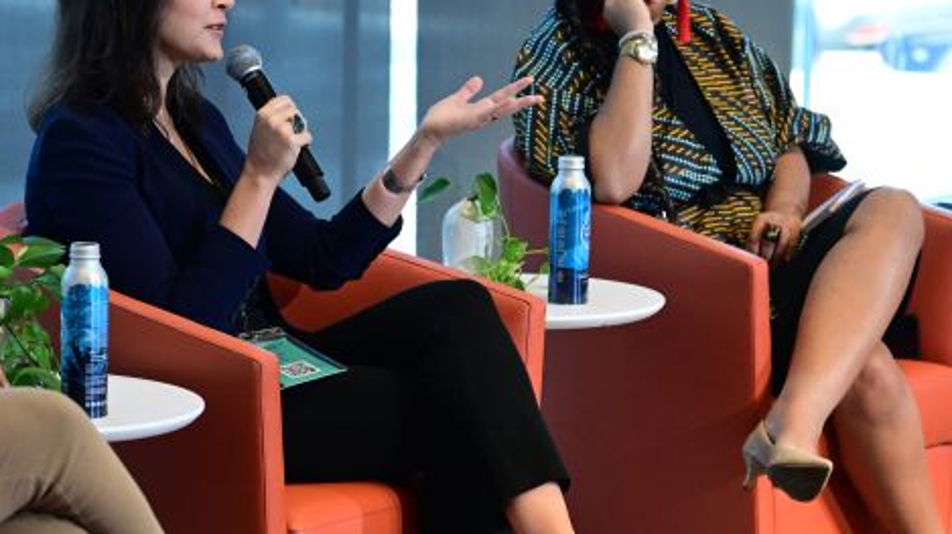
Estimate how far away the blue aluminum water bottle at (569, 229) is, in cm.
667.2
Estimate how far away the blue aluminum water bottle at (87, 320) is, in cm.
520.3
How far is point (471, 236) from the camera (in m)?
6.992
